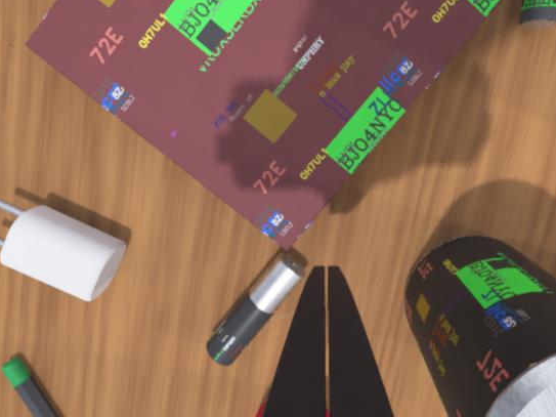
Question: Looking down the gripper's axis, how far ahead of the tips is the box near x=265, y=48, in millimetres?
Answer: 44 mm

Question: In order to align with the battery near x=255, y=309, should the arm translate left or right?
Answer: left

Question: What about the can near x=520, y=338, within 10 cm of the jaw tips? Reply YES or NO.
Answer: YES

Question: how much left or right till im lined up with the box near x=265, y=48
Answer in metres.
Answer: 0.027 m to the left

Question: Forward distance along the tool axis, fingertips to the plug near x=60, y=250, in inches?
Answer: 1.6 in

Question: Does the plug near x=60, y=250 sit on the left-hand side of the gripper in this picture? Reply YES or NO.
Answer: YES

